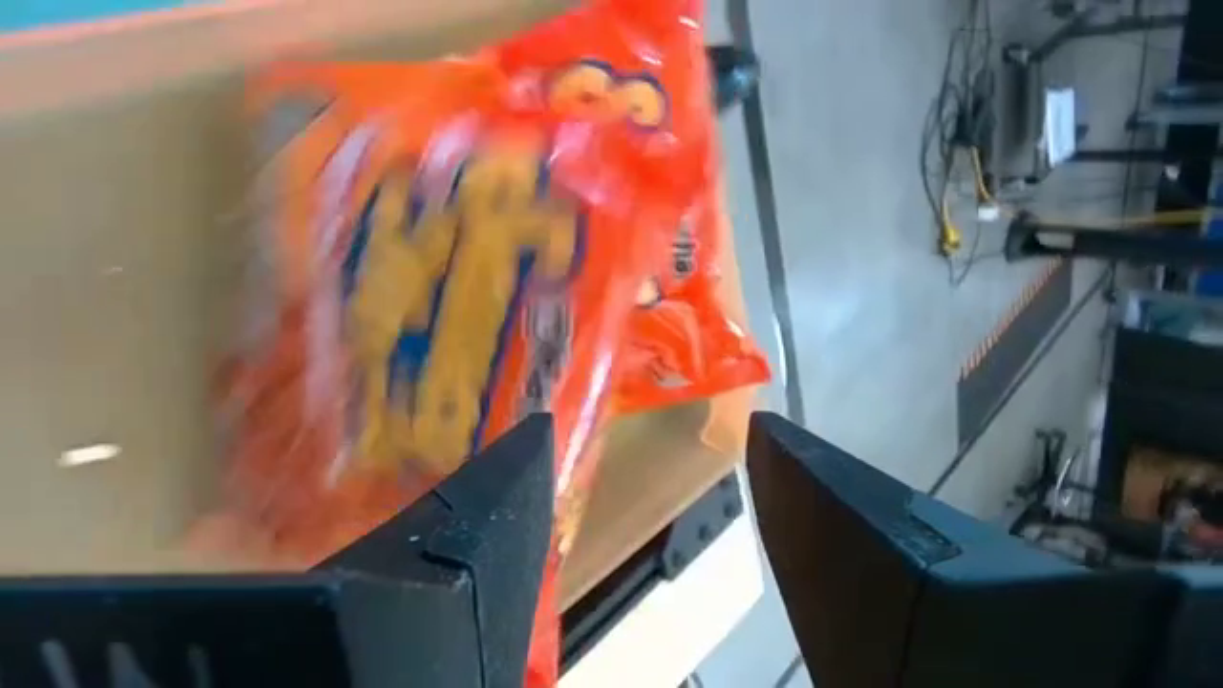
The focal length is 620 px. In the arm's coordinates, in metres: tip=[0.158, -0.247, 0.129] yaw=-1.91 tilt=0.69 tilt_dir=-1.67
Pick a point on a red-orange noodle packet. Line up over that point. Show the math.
Red-orange noodle packet: at (478, 228)
Spot straight below the gripper: (408, 337)
Offset right in the image ~ 0.007 m
Offset up in the image ~ 0.036 m
Image right, in the arm's axes = (cos(yaw), sin(yaw)) = (cos(-1.91), sin(-1.91)) = (-0.333, -0.943)
Image up, in the arm's axes = (-sin(yaw), cos(yaw)) = (0.943, -0.333)
Move = offset right * image right + offset up * image up = 0.007 * (-0.333, -0.943) + 0.036 * (0.943, -0.333) = (0.032, -0.019) m
Goal = tip + move = (0.158, -0.247) + (0.032, -0.019) = (0.190, -0.266) m
Distance to move = sqrt(0.032**2 + (-0.019)**2) = 0.037 m
Lined up before the move (within 0.02 m)? 0.037 >= 0.02, so no
